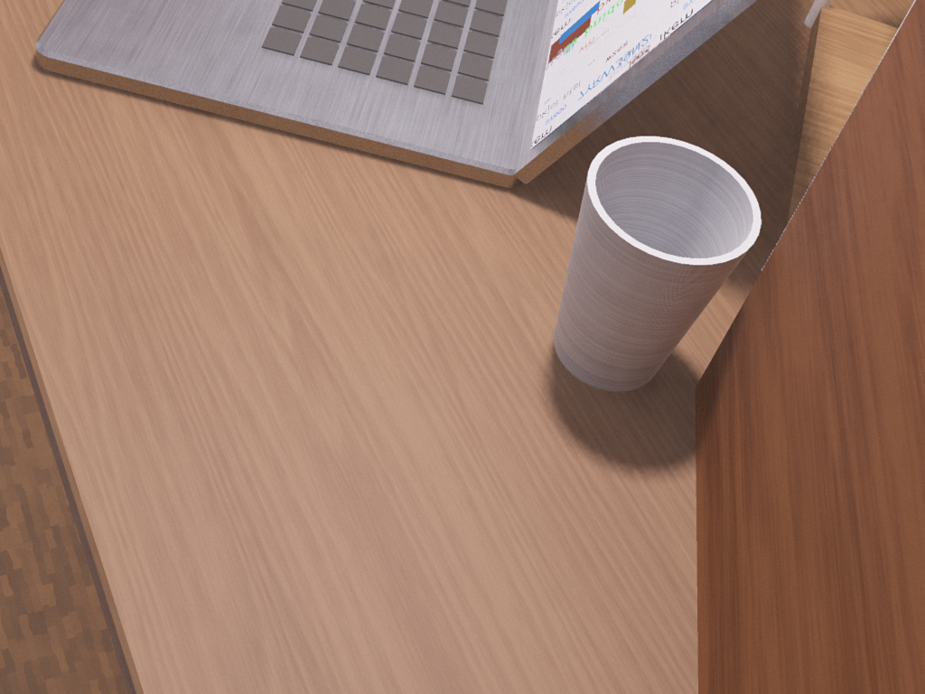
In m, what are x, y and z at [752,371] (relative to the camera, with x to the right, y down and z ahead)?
(0.107, 0.009, 0.441)

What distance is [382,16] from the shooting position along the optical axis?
613 mm

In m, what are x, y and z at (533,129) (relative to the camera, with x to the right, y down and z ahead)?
(0.034, -0.104, 0.570)

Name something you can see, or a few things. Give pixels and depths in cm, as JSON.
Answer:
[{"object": "cup", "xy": [638, 283], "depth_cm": 44.1}]

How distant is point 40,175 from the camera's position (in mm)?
517

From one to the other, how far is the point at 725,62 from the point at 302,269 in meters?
0.294

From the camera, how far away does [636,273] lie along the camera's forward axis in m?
0.437

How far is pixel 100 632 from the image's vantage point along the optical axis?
130.8cm

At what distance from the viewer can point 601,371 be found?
49.2cm

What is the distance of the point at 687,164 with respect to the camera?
0.472m

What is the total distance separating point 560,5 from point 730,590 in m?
0.345

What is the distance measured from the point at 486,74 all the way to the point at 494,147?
0.053 meters

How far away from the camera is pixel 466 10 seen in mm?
630

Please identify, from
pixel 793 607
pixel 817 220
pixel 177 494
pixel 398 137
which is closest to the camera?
pixel 793 607

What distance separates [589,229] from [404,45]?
0.669ft

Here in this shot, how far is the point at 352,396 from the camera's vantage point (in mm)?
476

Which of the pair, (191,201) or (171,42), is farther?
(171,42)

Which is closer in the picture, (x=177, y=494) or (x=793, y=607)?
(x=793, y=607)
